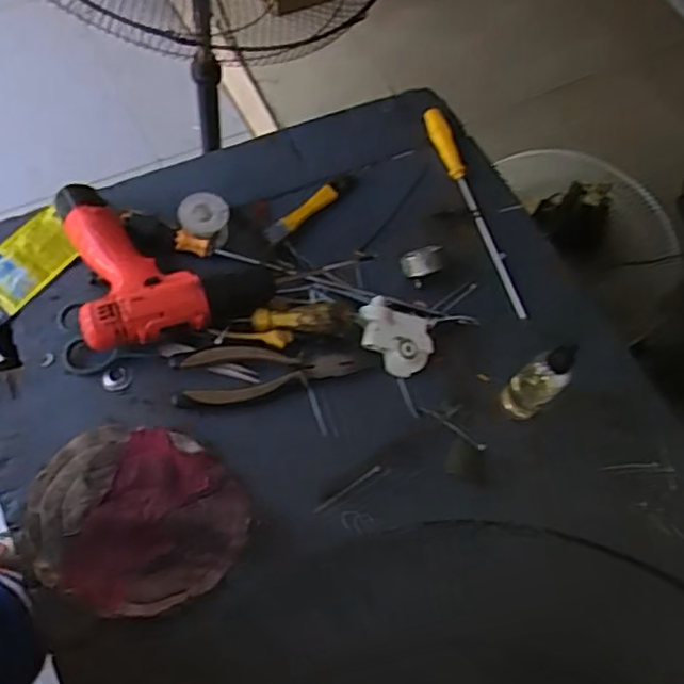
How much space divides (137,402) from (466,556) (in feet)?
1.125

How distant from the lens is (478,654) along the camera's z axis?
1.886 feet

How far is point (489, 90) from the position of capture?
5.416 feet

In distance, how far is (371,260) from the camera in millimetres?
743

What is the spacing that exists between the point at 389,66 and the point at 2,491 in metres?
1.352

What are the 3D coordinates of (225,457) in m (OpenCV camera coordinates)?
(-0.112, 0.111, 0.647)

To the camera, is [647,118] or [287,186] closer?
[287,186]

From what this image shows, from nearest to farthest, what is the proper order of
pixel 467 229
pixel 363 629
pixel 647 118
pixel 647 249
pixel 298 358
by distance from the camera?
pixel 363 629, pixel 298 358, pixel 467 229, pixel 647 249, pixel 647 118

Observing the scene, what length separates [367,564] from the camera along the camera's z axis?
0.600 metres

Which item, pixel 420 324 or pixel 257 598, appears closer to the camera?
pixel 257 598

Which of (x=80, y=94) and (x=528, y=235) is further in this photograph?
(x=80, y=94)

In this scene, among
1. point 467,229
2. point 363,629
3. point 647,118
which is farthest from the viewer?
point 647,118

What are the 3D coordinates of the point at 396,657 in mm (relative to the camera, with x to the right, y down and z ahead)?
(47, 269, 576)

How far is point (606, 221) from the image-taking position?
1156 mm

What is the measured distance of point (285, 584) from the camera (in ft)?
1.953

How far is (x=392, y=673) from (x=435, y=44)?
1.503 metres

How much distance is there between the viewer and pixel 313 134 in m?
0.838

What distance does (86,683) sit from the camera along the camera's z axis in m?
0.567

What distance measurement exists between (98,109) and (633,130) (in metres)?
1.303

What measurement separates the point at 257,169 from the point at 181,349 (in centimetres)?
25.6

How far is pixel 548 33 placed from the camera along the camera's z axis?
1.640 meters

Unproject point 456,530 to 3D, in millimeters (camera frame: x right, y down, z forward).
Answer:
(103, 168, 604)

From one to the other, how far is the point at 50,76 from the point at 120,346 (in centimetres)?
139.2
